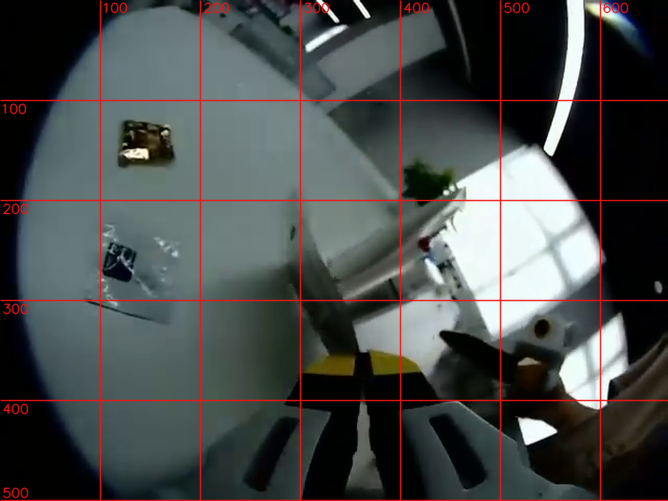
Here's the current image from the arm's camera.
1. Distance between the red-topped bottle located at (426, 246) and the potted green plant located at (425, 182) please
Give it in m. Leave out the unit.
0.804
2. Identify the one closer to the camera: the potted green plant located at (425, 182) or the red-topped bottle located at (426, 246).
red-topped bottle
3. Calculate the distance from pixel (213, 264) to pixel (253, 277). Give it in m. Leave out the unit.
0.039
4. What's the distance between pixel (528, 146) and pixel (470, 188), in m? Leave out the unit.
1.041
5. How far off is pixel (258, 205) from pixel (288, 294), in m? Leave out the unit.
0.108
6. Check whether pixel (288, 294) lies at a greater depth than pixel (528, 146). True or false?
false
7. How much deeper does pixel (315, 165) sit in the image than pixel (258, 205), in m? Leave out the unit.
0.224
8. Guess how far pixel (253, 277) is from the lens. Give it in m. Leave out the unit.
0.177
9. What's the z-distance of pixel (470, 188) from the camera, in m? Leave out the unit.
2.127
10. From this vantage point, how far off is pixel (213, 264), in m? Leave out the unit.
0.147
